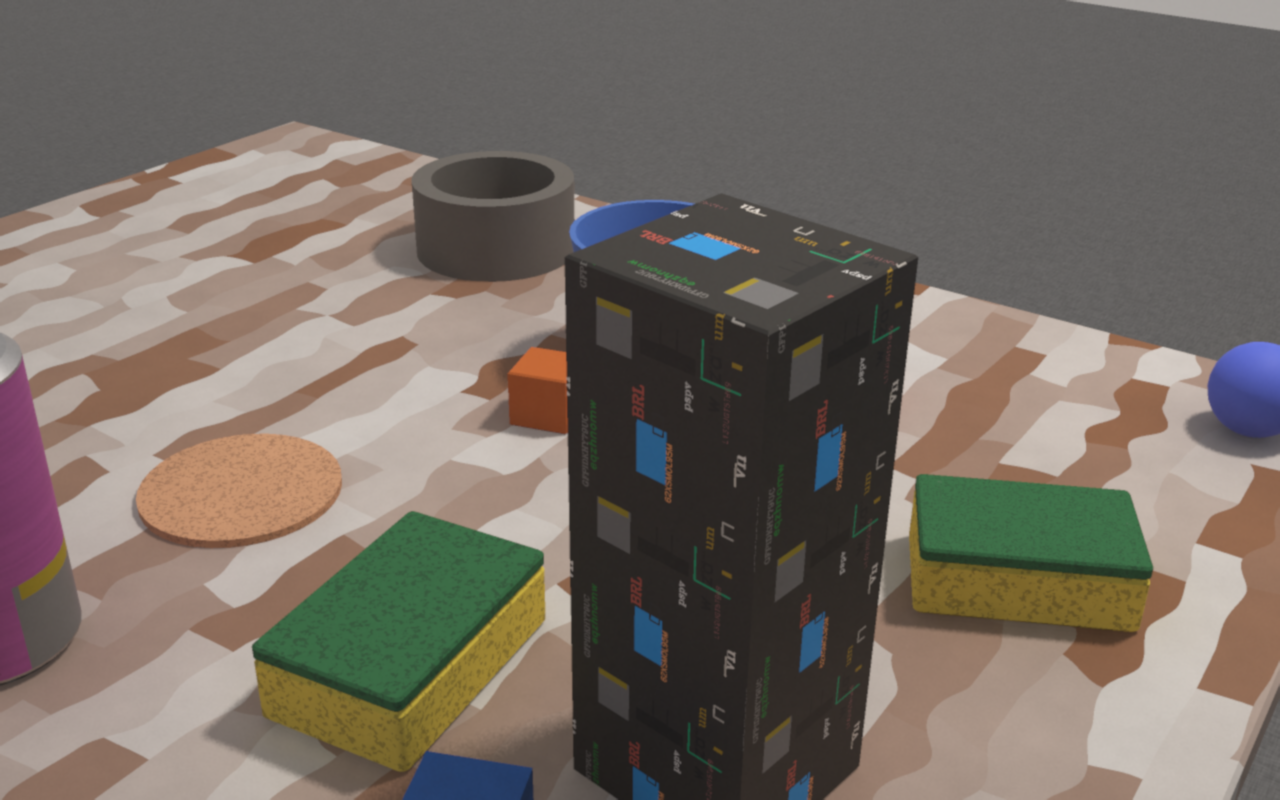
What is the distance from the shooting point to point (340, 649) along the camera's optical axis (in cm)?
47.5

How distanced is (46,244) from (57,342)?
149 millimetres

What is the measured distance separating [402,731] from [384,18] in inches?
169.85

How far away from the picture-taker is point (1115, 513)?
1.829 ft

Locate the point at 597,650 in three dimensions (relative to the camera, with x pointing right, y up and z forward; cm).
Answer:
(-1.3, -7.9, 43.7)

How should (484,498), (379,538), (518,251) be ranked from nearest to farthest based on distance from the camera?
1. (379,538)
2. (484,498)
3. (518,251)

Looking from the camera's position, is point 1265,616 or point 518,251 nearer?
point 1265,616

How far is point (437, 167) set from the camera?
0.864 metres

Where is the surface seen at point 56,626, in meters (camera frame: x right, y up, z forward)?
(-0.217, -0.084, 0.513)

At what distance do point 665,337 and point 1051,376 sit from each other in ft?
1.384

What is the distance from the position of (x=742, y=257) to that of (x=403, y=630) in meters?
0.195

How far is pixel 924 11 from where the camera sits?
4.648 meters

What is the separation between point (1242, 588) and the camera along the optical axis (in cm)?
56.7

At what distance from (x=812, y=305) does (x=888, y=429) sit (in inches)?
2.68

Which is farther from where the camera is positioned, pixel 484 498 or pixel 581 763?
pixel 484 498

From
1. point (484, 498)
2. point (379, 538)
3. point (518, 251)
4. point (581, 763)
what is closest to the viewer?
point (581, 763)

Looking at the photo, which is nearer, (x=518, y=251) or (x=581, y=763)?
(x=581, y=763)

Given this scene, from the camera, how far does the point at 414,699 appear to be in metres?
0.464

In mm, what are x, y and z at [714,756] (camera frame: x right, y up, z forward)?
(22, -107, 415)

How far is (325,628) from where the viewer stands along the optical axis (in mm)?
485

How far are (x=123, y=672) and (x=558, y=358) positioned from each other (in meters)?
0.254

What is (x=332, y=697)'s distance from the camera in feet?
1.533

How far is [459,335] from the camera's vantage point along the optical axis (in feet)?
2.510
